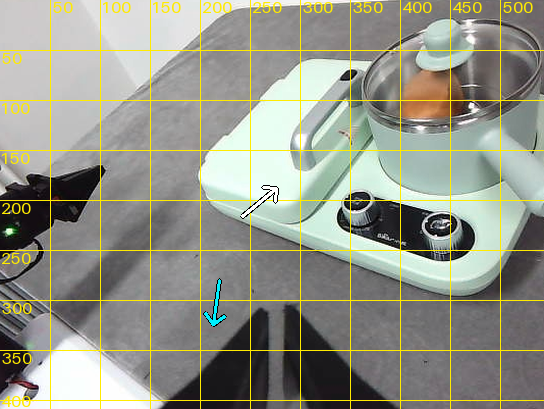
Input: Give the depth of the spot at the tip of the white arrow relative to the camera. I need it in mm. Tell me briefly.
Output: Maybe 491 millimeters.
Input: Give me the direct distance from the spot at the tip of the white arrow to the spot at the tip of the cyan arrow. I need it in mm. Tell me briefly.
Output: 166 millimeters or so.
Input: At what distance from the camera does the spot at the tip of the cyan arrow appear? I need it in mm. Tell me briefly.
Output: 505 millimeters.
